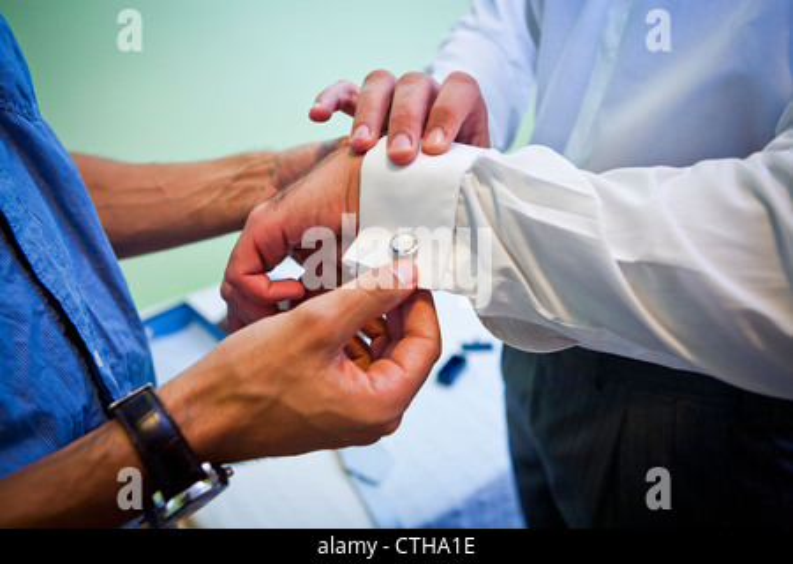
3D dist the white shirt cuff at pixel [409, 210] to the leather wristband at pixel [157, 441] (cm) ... 20.7
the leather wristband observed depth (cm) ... 27.0
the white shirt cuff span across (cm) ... 7.0
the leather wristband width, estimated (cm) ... 2.6
